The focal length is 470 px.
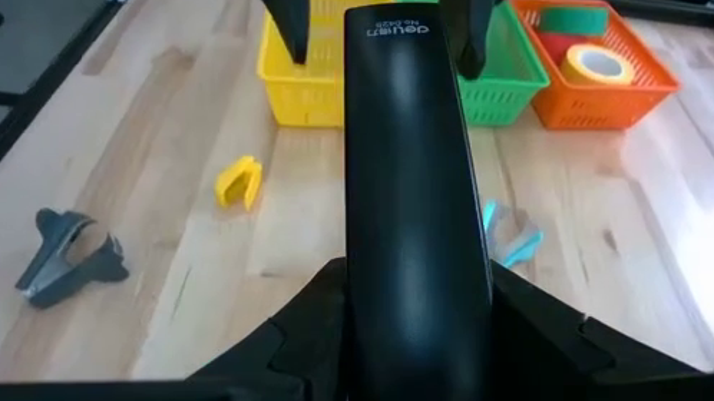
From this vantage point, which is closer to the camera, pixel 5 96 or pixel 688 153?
pixel 688 153

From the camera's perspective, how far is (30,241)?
29.5cm

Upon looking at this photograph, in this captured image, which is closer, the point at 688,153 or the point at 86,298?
the point at 86,298

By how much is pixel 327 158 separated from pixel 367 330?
0.941 feet

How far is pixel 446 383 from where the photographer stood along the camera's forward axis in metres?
0.079

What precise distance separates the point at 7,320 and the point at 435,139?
276 mm

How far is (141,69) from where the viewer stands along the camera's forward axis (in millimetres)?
416

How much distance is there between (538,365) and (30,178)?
361mm

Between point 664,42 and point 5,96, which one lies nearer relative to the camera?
point 664,42

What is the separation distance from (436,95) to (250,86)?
339 mm

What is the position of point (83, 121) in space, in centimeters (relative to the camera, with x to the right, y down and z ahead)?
(-21.0, -6.1, 36.8)

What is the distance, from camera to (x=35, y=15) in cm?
191.4

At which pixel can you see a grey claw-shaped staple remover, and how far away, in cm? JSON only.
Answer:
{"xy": [72, 252], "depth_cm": 29.2}

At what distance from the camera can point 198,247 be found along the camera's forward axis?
0.995 ft

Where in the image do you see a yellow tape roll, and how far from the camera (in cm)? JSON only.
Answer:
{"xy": [595, 66], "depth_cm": 39.5}

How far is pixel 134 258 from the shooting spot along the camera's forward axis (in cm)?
29.4

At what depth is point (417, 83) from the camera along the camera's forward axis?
0.104 metres

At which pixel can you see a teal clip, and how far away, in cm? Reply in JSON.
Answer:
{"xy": [512, 248], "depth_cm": 30.7}

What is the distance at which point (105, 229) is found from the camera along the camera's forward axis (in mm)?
306

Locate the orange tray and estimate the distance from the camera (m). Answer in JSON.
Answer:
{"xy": [640, 72], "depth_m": 0.409}

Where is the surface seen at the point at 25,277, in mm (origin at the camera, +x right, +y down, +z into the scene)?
(-183, 42, 264)
